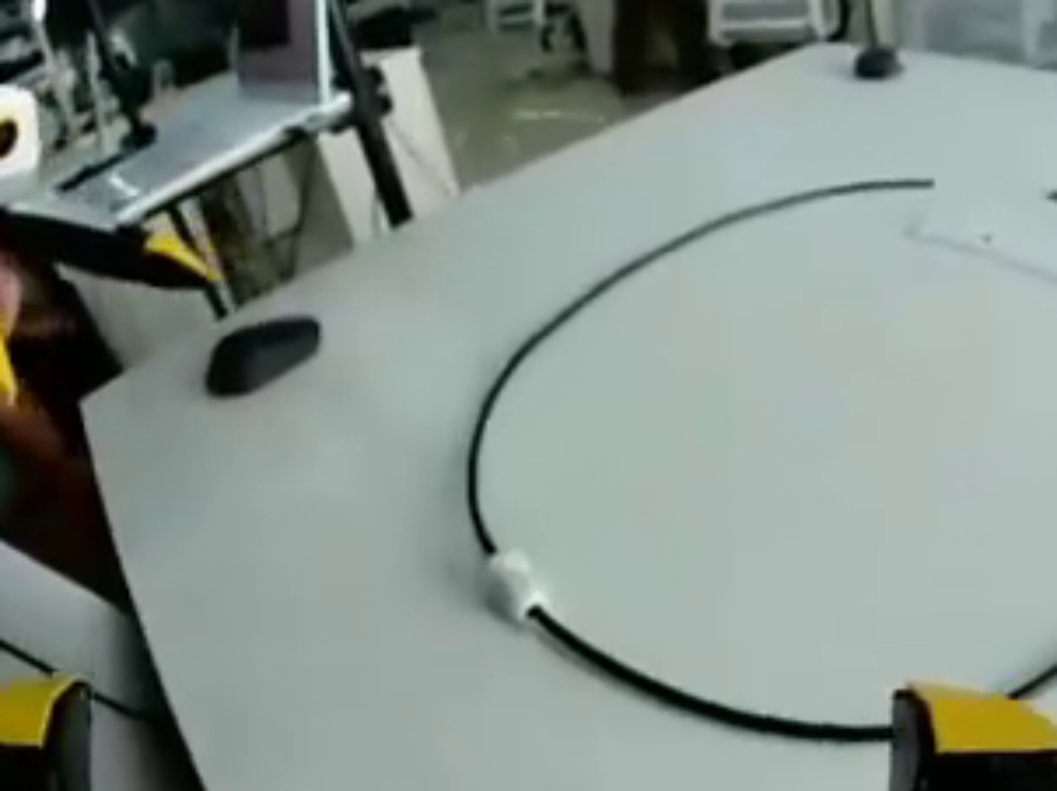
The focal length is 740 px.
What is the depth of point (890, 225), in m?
0.515
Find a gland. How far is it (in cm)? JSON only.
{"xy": [509, 589], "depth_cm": 31.5}
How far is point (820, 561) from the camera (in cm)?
28.9
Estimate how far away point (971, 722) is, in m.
0.074
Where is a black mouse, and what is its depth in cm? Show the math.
Pixel: (260, 355)
Edge pixels: (204, 381), (319, 323)
Size in the image = sqrt((319 - 204)**2 + (381 - 323)**2) = 129 px
True size ~ 10.0 cm
Distance = focal length * true size / size in the image = 740 * 10.0 / 129 = 57.4 cm
